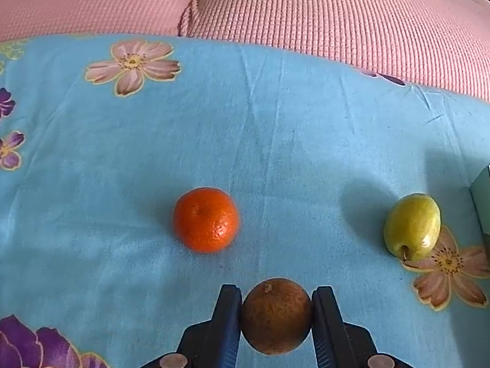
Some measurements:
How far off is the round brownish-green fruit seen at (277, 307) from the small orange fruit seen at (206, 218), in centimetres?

9.8

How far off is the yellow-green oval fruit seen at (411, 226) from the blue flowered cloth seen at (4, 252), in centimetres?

26.6

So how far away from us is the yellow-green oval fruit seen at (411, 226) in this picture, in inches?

8.5

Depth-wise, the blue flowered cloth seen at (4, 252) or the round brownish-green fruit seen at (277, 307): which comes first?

round brownish-green fruit

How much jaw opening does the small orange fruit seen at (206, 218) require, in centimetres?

3.9

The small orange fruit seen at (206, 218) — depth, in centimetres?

19.8

